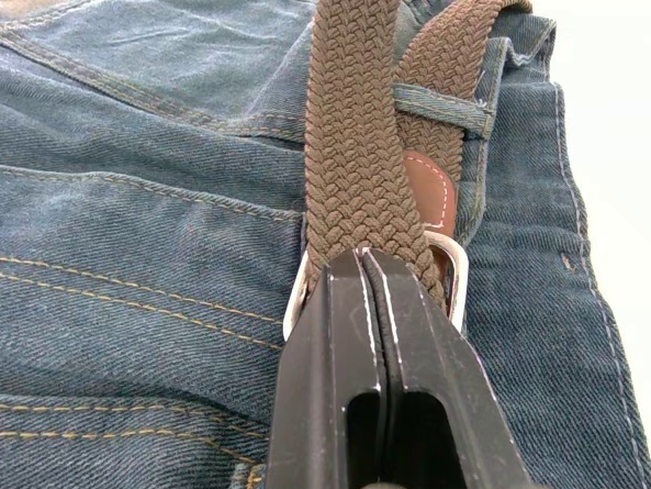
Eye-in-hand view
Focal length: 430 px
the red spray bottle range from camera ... not in this picture
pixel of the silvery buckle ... <455, 286>
